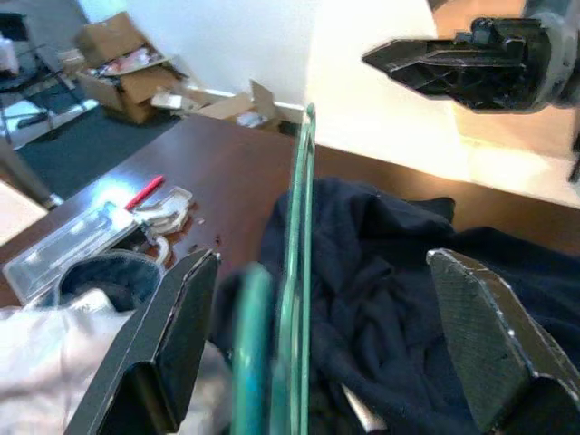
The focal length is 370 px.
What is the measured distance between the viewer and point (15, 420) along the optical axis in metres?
0.201

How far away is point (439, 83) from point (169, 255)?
0.357 meters

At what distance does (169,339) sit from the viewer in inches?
2.85

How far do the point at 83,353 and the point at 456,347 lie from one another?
215 millimetres

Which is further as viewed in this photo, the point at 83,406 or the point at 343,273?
the point at 343,273

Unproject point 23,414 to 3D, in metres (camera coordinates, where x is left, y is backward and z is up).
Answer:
(0.150, -0.204, -0.111)

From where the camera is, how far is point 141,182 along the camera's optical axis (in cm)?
56.6

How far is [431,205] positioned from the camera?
0.447m

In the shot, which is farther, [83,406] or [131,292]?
[131,292]

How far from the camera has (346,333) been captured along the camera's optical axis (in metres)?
0.297

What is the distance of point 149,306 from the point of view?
0.258ft

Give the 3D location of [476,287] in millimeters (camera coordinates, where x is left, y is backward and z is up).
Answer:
(-43, -85, -17)

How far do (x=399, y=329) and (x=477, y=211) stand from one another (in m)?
0.232

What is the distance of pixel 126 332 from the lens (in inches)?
2.89

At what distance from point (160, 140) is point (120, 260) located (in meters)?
0.347

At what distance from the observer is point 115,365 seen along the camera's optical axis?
67 millimetres

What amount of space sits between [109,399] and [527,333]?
3.10 inches

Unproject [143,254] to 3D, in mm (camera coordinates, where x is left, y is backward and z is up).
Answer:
(187, -461, -48)

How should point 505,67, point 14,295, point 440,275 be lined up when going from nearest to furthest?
point 440,275, point 505,67, point 14,295

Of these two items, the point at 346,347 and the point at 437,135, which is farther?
the point at 437,135

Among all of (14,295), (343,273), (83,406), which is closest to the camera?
(83,406)

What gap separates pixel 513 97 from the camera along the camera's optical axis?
9.15 inches

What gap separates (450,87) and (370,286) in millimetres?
177
